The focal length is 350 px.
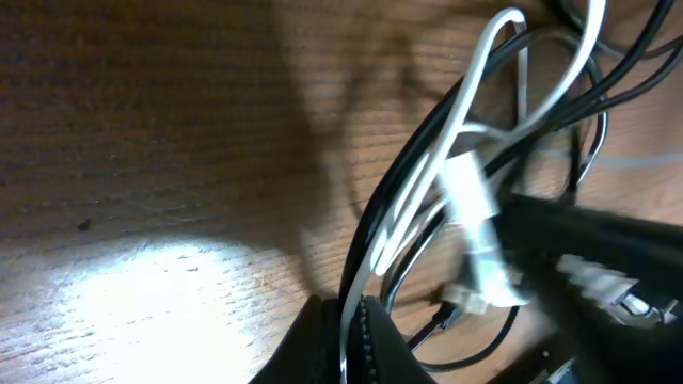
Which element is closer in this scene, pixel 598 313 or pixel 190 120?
pixel 190 120

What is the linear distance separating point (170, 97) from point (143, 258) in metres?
0.039

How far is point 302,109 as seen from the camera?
8.6 centimetres

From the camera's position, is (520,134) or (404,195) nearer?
(404,195)

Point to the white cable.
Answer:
(470, 203)

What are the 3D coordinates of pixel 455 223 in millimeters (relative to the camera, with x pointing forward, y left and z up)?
(149, -48, -13)

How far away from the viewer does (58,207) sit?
67 mm

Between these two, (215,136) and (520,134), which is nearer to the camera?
(215,136)

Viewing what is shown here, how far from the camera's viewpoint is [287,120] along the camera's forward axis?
0.278 feet

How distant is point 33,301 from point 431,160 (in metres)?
0.094

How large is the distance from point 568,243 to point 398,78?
7.3 cm

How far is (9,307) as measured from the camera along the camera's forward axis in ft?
0.231

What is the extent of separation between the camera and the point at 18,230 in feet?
0.213

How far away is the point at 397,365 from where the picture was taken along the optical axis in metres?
0.060

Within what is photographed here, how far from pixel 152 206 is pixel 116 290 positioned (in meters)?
0.024

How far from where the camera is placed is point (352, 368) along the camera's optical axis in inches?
3.02

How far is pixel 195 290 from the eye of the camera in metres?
0.094

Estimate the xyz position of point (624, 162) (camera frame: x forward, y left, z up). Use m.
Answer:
(0.257, -0.211, 0.023)
